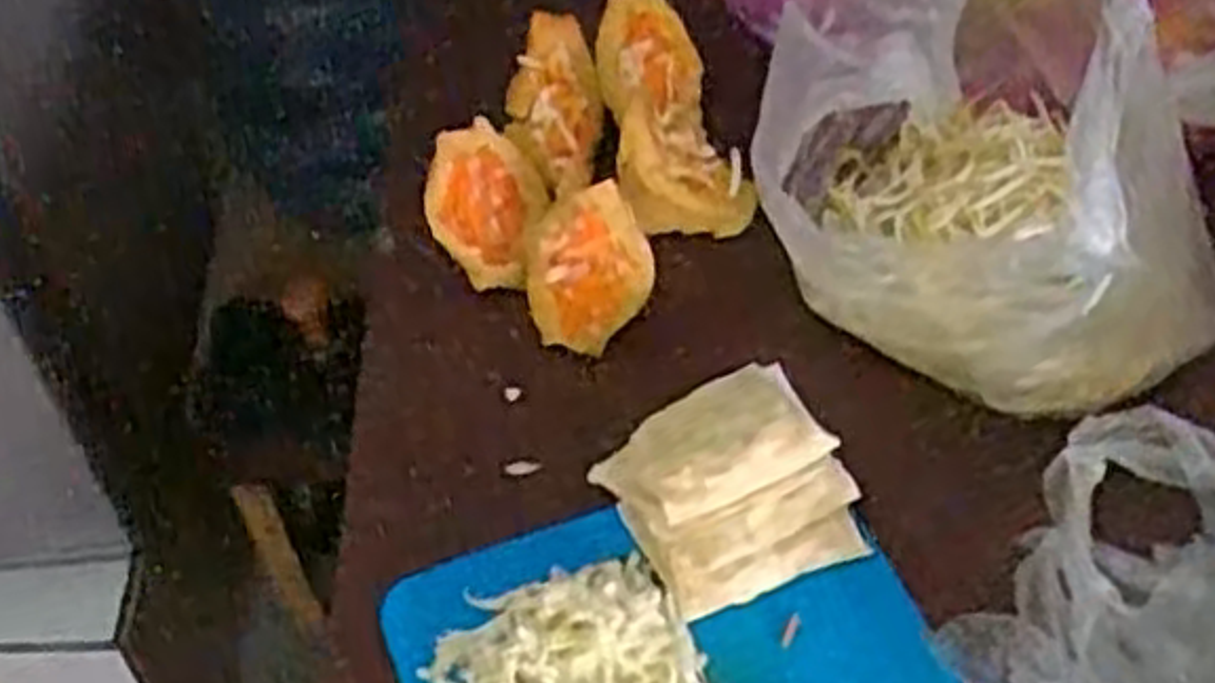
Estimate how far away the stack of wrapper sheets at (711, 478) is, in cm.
53.3
